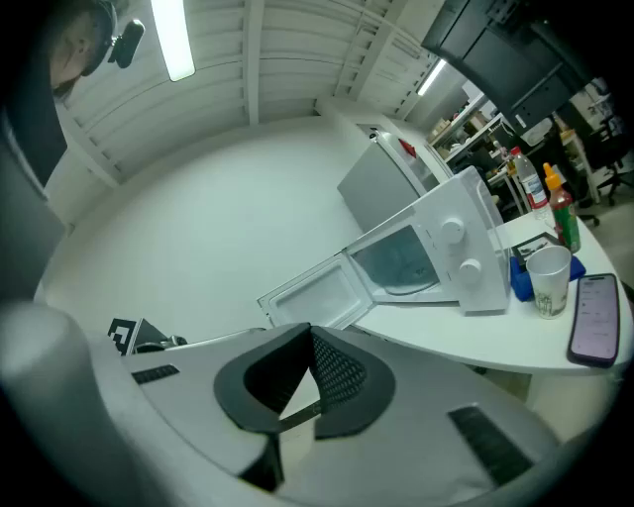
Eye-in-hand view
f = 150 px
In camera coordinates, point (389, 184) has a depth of eighty-four centimetres.
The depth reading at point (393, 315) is forty-one centimetres.
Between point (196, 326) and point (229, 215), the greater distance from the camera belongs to point (229, 215).
